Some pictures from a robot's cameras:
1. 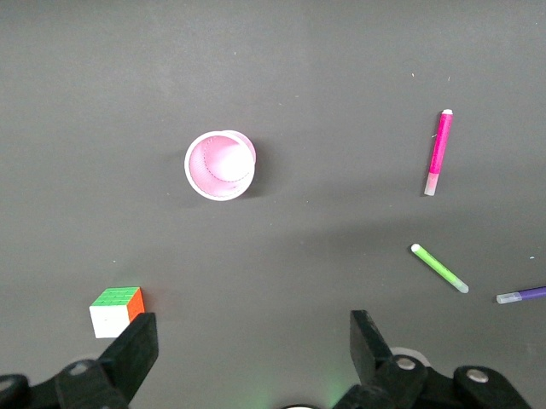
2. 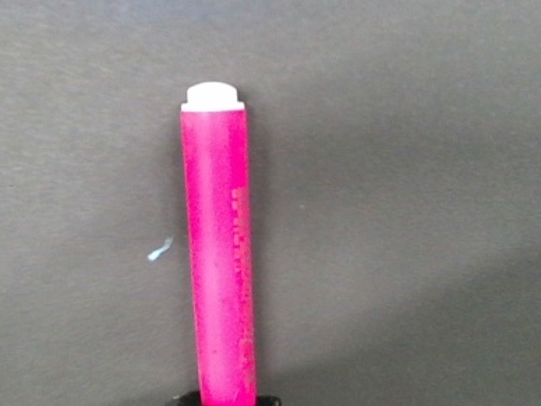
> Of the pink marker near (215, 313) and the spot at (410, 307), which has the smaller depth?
The pink marker near (215, 313).
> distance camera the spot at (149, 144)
Around 146 millimeters.
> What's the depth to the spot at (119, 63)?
Around 142 millimeters.
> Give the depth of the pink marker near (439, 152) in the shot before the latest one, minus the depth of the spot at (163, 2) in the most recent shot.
368 millimeters.
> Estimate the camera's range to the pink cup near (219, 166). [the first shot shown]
Around 522 millimeters.
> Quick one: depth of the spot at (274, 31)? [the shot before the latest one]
Around 470 millimeters.
